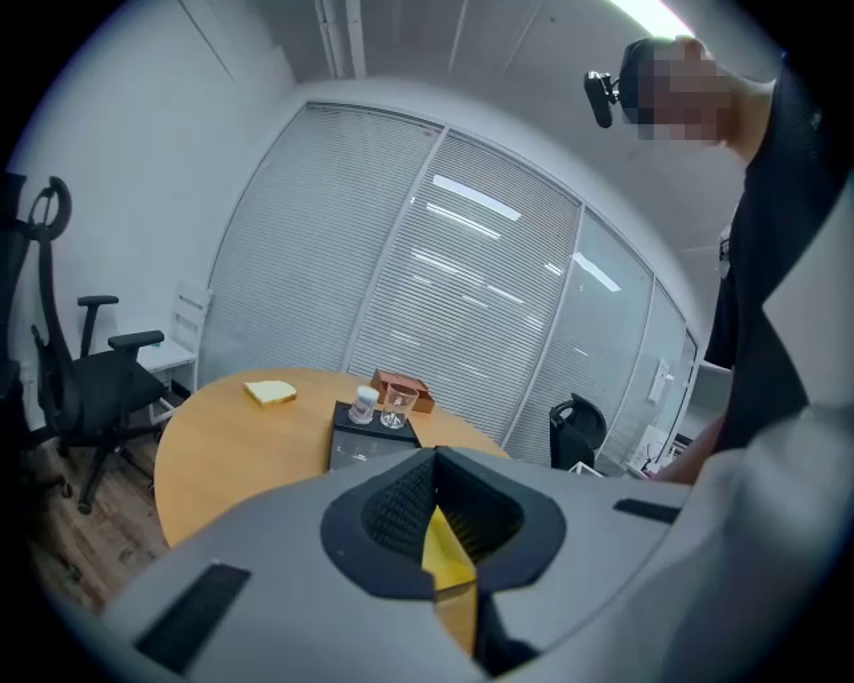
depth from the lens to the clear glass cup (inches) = 18
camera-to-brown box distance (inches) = 33
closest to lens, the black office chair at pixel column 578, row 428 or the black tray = black tray
